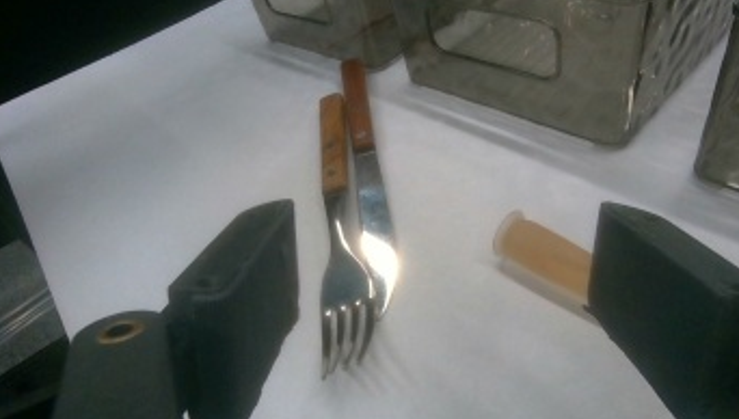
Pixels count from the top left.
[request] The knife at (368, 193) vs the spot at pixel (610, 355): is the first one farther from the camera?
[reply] Yes
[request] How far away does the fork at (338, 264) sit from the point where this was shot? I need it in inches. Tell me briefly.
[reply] The fork at (338, 264) appears at a camera distance of 8.3 inches.
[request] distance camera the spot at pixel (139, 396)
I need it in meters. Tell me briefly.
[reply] Looking through the camera, the spot at pixel (139, 396) is about 0.056 meters away.
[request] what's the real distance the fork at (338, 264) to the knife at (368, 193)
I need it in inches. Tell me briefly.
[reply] The knife at (368, 193) lies at a distance from the fork at (338, 264) of about 1.9 inches.
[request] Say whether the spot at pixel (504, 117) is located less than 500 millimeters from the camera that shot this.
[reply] Yes
